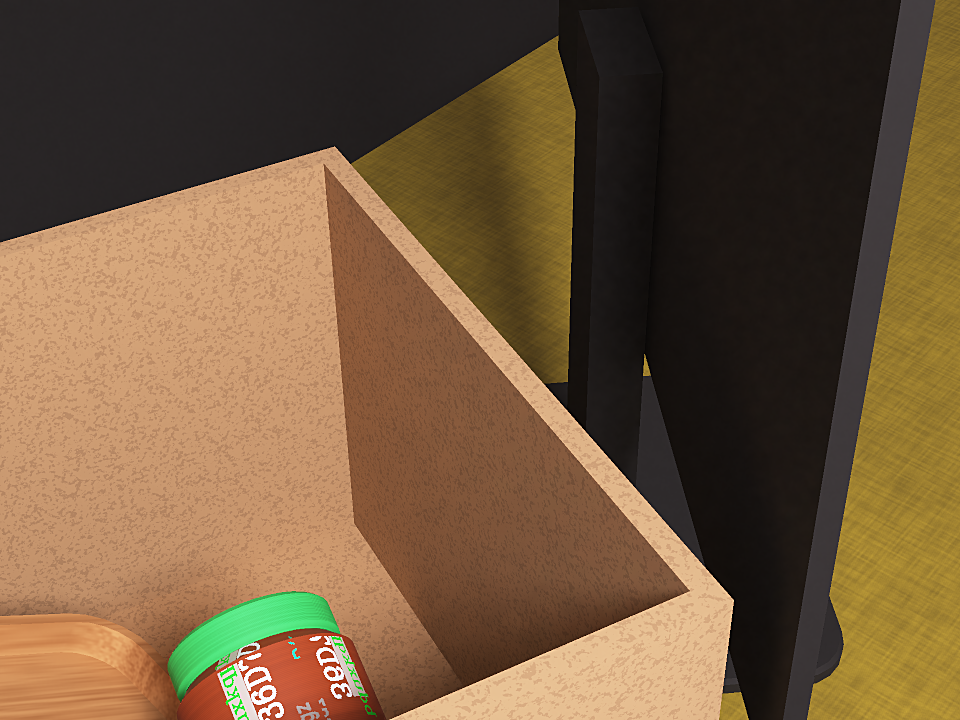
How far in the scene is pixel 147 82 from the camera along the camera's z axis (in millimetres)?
1316

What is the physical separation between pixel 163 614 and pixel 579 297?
25.4 centimetres

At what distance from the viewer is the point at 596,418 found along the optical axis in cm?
75.5

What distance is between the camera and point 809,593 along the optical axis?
49.6 cm

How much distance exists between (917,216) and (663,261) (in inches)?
16.94

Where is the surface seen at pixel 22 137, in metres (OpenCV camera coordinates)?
(-0.342, -0.167, 1.240)

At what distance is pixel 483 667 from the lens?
2.388 feet

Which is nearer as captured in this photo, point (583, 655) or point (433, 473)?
point (583, 655)

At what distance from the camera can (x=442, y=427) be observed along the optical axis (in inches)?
26.64

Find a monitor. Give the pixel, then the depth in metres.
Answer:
[738,284], 0.550 metres

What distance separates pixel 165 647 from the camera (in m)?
0.78

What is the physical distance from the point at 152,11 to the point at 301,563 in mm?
619

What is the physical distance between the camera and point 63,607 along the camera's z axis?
0.78 metres

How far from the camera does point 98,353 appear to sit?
70.8 centimetres

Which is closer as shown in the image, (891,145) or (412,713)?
(891,145)

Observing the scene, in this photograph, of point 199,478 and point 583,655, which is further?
point 199,478

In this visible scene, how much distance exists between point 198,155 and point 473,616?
0.77m

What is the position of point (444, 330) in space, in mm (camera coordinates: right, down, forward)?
(-14, -11, 639)
